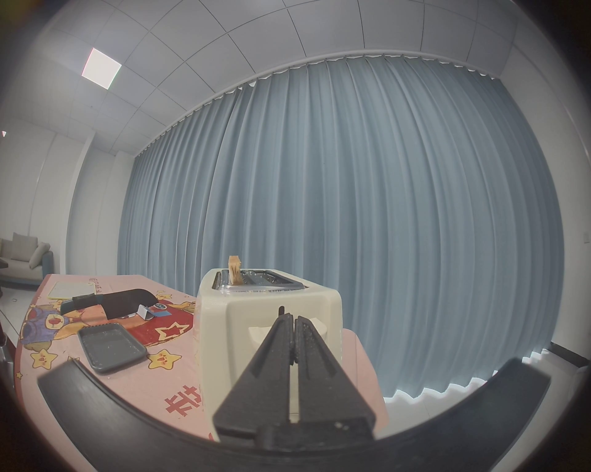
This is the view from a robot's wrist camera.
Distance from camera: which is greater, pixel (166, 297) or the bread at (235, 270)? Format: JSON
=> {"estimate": "pixel (166, 297)"}
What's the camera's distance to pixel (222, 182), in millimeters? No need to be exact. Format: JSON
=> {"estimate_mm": 1221}
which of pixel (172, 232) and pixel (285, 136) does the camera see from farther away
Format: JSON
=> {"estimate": "pixel (172, 232)"}
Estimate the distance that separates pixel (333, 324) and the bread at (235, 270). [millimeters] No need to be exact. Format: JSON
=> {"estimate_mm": 103}
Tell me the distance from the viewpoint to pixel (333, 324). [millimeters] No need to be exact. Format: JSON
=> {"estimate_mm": 115}
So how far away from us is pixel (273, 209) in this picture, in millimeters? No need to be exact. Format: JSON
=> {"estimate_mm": 1020}
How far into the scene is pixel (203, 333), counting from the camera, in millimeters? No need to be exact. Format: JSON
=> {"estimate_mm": 85}
